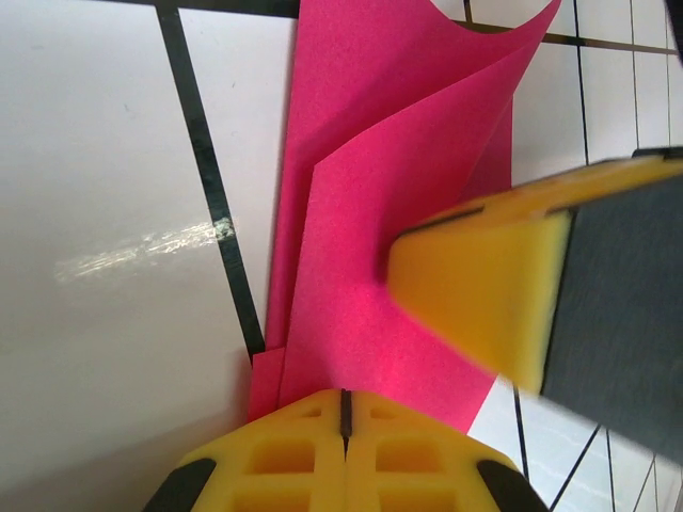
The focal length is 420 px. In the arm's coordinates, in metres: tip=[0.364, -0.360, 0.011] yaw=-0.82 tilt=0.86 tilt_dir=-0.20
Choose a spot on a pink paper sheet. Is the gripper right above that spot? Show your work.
Pink paper sheet: pixel (399, 130)
Where the gripper would land: (331, 406)
Offset right in the image ≈ 0.016 m
Offset up in the image ≈ 0.066 m
Image right, in the arm's axes = (cos(yaw), sin(yaw)) = (cos(-0.82), sin(-0.82)) = (0.682, -0.731)
Image up, in the arm's axes = (-sin(yaw), cos(yaw)) = (0.731, 0.682)
Move = offset right × image right + offset up × image up = 0.016 × (0.682, -0.731) + 0.066 × (0.731, 0.682) = (0.059, 0.033) m
Target = tip + move = (0.364, -0.360) + (0.059, 0.033) = (0.423, -0.327) m
Length of the move = √(0.059² + 0.033²) = 0.068 m
Lined up (within 0.02 m)? 0.068 ≥ 0.02, so no
